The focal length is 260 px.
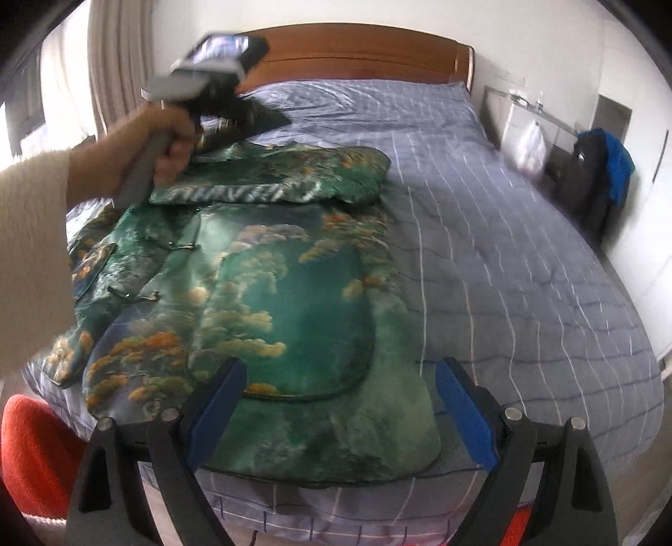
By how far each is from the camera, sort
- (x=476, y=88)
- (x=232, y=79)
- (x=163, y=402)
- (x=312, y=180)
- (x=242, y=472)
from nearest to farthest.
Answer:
(x=242, y=472) → (x=163, y=402) → (x=232, y=79) → (x=312, y=180) → (x=476, y=88)

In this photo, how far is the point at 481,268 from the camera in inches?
12.07

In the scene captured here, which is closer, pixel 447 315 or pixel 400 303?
pixel 400 303

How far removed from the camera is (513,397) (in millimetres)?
170

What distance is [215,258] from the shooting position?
0.835 ft

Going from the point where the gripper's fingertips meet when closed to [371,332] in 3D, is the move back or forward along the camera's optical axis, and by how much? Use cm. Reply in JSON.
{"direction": "forward", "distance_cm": 3.0}

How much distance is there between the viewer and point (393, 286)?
19.3 cm

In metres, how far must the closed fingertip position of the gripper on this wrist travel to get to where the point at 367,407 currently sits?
0.032

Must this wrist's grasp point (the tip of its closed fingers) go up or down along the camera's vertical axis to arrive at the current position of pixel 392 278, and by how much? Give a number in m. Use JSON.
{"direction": "up", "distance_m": 0.045}

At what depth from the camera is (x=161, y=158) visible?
180 millimetres

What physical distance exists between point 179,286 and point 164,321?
5.1 cm

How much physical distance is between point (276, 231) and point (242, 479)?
0.220 metres

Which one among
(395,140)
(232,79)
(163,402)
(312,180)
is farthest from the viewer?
(395,140)

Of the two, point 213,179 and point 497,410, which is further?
point 213,179

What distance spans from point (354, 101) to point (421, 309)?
1.353m

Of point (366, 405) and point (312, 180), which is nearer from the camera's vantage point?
point (366, 405)

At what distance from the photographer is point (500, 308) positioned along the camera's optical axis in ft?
0.795

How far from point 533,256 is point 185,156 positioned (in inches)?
19.95

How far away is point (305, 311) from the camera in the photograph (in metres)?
0.178

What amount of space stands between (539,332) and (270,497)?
12.00 inches

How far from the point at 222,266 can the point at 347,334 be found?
0.144 meters

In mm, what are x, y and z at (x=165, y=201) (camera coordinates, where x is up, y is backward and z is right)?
(138, -325, -274)

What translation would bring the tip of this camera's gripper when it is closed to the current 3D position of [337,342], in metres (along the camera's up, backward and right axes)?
(0.003, -0.030, -0.002)

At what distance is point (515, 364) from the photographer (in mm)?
196

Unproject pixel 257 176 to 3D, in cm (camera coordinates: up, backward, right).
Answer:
(16.3, -33.6, -11.7)

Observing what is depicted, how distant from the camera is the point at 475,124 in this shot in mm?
1091

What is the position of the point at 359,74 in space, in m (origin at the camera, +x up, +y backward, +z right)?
(1.401, -1.253, 0.133)
